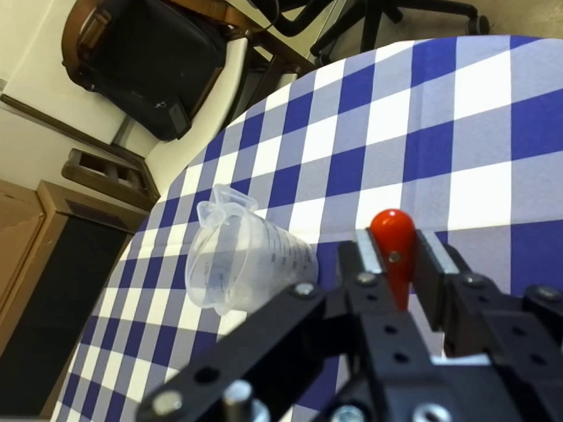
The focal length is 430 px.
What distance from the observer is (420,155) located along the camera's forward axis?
326mm

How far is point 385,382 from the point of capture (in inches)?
3.11

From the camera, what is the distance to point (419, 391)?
76 mm

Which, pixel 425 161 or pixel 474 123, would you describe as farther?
pixel 425 161

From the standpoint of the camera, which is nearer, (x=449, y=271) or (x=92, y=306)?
(x=449, y=271)

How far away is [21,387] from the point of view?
1.128 meters

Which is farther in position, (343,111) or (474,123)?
(343,111)

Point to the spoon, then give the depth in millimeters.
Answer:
[393, 234], 165 millimeters

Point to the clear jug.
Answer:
[257,258]

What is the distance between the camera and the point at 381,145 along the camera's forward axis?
36.0cm

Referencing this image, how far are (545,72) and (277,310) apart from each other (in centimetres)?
26.3

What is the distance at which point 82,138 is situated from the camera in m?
1.354

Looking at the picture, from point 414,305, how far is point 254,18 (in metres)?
0.935

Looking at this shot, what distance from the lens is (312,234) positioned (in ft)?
1.273

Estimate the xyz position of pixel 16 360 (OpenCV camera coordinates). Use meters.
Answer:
(-0.645, 0.365, 1.103)

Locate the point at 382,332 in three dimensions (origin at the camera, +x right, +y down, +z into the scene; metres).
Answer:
(0.023, 0.028, 0.096)

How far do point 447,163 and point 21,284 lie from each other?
1.073 m

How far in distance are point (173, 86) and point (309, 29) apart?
800 millimetres

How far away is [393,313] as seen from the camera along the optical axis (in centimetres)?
10.4
